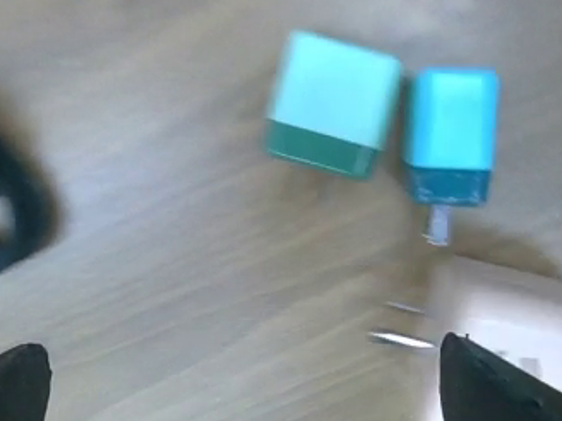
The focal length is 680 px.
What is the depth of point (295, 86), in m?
0.226
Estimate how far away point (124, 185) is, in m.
0.266
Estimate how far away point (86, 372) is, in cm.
29.0
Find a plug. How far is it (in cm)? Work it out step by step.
Pixel: (454, 101)
Endpoints: (404, 153), (493, 159)
Size in pixels = sqrt((493 - 404)**2 + (159 - 153)**2) = 89 px
True size ~ 2.8 cm
Distance from the camera = focal length * true size / size in pixels = 680 * 2.8 / 89 = 21.4 cm
